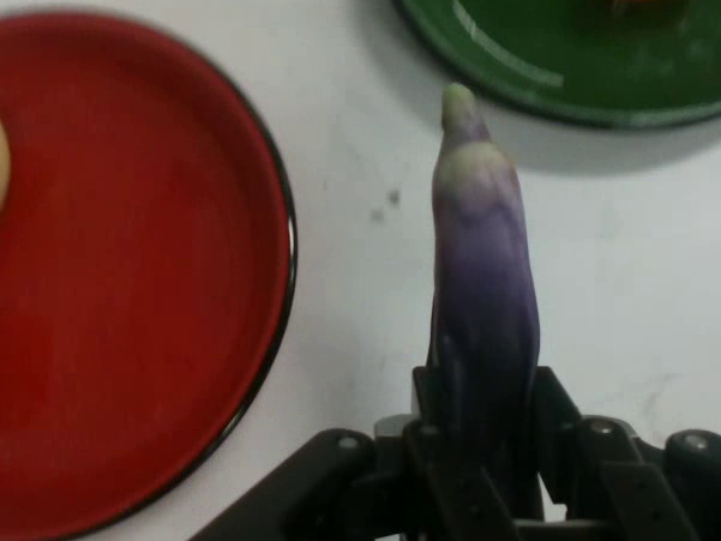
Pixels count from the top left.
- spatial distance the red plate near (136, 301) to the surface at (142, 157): 6.9 cm
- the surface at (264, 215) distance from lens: 32.4 cm
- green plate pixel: (557, 60)
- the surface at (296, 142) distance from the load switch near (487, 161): No load switch visible
